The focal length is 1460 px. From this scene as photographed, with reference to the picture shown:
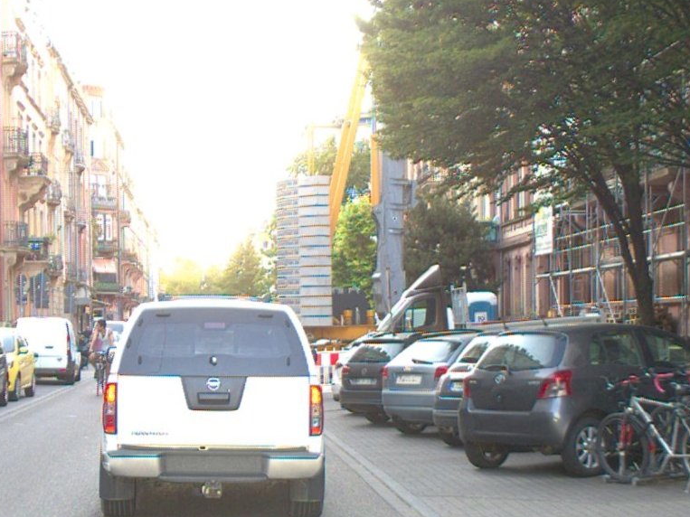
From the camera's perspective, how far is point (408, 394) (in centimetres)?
2097

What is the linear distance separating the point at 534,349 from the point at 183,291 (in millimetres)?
4531

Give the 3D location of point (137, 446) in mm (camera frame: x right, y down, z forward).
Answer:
(-1580, 1362, 11010)

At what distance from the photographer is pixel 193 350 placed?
12.5 metres

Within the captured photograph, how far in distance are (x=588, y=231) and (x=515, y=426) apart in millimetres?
32093

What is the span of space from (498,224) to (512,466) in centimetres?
4436

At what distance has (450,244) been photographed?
57.2m

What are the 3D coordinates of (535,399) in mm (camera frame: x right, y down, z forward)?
(1970, 1400, 15246)

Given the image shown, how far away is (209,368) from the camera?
36.3 feet

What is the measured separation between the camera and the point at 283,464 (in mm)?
10967

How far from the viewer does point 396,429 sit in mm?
21940

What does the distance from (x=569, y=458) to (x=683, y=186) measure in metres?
20.9

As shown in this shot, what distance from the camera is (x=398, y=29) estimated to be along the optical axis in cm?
2764

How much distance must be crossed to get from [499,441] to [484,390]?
81 cm

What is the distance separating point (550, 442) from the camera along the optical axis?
15183mm

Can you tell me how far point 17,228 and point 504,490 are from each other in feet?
149

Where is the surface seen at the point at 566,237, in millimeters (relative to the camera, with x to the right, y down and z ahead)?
(7429, -666, 49711)

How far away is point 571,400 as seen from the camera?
15.0m
